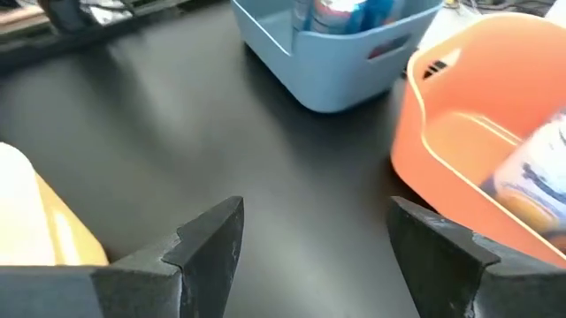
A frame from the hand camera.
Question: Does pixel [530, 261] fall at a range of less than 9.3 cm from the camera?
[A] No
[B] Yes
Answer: B

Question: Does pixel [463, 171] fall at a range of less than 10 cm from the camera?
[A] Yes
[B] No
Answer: B

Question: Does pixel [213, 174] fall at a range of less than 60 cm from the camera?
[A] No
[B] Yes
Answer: B

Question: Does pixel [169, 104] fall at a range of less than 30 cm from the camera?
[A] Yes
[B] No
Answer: B

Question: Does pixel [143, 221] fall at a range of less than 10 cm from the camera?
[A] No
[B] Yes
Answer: A

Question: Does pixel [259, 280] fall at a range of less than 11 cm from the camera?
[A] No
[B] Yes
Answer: A

